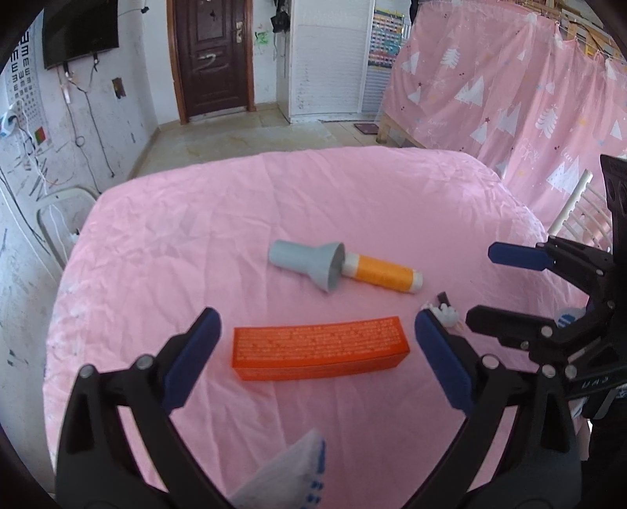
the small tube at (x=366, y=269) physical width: 1.7 centimetres
